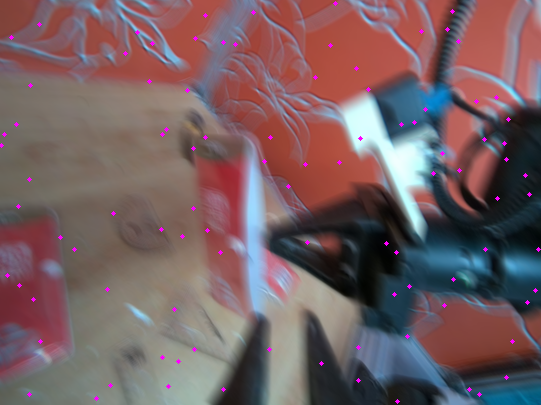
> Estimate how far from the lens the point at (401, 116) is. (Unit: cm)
The camera is 12.2cm from the point at (401, 116).
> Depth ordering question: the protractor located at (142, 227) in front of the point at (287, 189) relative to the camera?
yep
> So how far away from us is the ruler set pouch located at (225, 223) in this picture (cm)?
Estimated at 18.2cm.
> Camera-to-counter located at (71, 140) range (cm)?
It's about 37.3cm away.
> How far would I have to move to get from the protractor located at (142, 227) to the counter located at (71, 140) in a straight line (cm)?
~17.3cm
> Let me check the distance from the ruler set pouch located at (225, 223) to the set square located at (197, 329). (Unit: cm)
That's roughly 21.5cm.
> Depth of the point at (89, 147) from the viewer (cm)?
38.4cm.
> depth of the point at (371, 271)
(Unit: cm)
It's 16.6cm away.
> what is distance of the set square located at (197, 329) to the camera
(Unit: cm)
Depth: 32.3cm.
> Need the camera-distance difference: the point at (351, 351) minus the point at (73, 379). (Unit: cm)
About 20.8cm further away.
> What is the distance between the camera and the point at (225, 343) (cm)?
Approximately 33.3cm.
